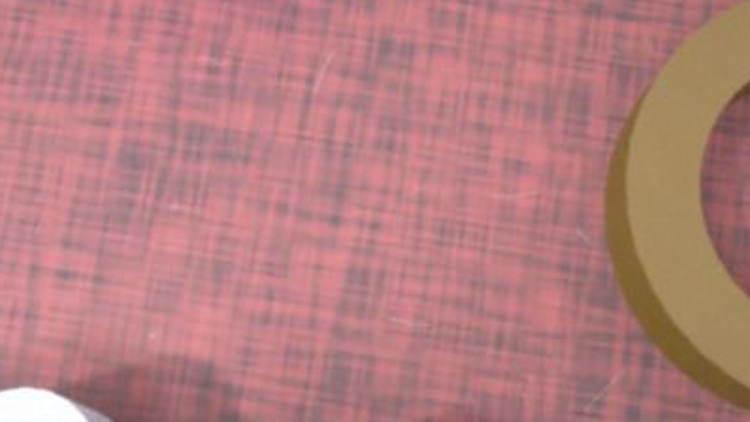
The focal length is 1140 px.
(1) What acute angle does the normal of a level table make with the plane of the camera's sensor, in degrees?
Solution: 75 degrees
